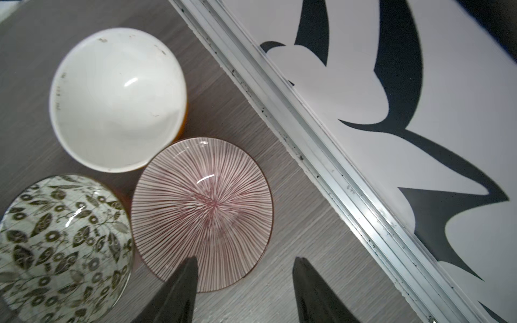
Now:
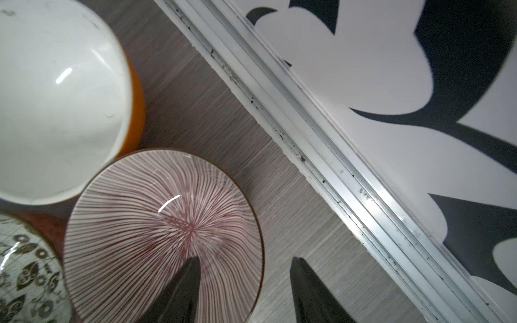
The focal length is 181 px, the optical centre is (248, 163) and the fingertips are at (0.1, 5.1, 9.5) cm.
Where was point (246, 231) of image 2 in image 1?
[260, 204]
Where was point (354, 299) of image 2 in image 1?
[339, 269]
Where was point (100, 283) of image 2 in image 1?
[149, 234]
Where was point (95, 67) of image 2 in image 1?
[151, 78]
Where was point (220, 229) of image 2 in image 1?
[237, 204]
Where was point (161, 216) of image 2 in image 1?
[191, 193]
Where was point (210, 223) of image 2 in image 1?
[229, 200]
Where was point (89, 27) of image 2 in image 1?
[157, 53]
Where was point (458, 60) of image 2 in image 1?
[400, 89]
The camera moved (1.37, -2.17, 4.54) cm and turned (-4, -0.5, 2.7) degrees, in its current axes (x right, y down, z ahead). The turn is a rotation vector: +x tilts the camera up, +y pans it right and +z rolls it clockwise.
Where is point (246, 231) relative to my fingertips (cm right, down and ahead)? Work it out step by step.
Same point in image 1: (260, 204)
Lens distortion: small
Corrected for the turn = (260, 204) rotated by (4, 0.5, -2.7) degrees = (263, 190)
Parallax in y = 190 - 231 = -41 px
Pixels from centre = 190 - 163 = 27 px
Depth = (focal length * move down - pixels from centre * move ahead) / parallax = (181 * (-2.17) - 27 * 4.54) / (-41) = (-392.77 - 122.58) / (-41) = -515.35 / (-41) = 12.6 cm
Right of the camera ≈ -0.2 cm
Down from the camera ≈ 4.4 cm
Offset = (right, down, depth) - fingertips = (-0.2, 4.4, 12.6) - (0.1, 5.1, 9.5) = (-0.3, -0.7, 3.1) cm
Is that point where the fingertips would close? no
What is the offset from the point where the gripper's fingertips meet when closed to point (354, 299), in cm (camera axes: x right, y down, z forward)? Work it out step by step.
Same point in image 1: (339, 269)
Lens distortion: small
Corrected for the turn = (339, 269) rotated by (4, 0.5, -2.7) degrees = (342, 249)
Parallax in y = 249 - 299 = -50 px
Pixels from centre = 249 - 163 = 86 px
Depth = (focal length * move down - pixels from centre * move ahead) / parallax = (181 * (-2.17) - 86 * 4.54) / (-50) = (-392.77 - 390.44) / (-50) = -783.21 / (-50) = 15.7 cm
Right of the camera ≈ 9.2 cm
Down from the camera ≈ 11.1 cm
Offset = (right, down, depth) - fingertips = (9.2, 11.1, 15.7) - (0.1, 5.1, 9.5) = (9.1, 6.0, 6.2) cm
Is that point where the fingertips would close? no
